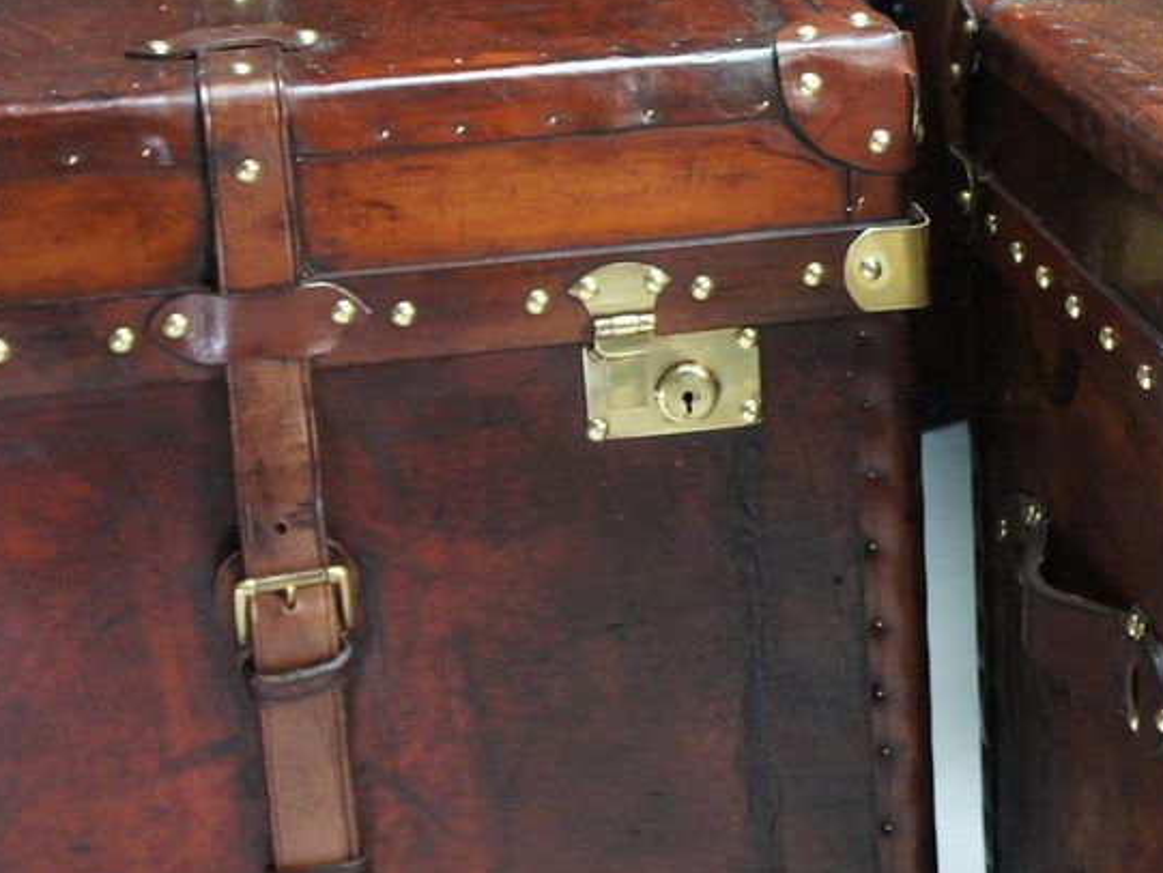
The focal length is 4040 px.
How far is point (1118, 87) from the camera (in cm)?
182.2
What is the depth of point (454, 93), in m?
1.841
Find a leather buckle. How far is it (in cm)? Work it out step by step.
Position in the image: (291, 596)
Edge pixels: (233, 607), (351, 585)
Span in the image = sqrt((351 - 233)^2 + (607 - 585)^2) = 120 px
Real span: about 5.6 cm
Distance = focal length * real span / span in the image = 4040 * 5.6 / 120 = 188.5 cm
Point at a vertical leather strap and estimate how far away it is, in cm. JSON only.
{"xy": [295, 596], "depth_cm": 188.6}
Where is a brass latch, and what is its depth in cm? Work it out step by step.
Position in the image: (658, 362)
Edge pixels: (568, 293), (757, 422)
Span in the image = sqrt((757 - 568)^2 + (422 - 293)^2) = 229 px
Real span: about 10.7 cm
Distance = focal length * real span / span in the image = 4040 * 10.7 / 229 = 188.8 cm
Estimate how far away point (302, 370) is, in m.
1.864
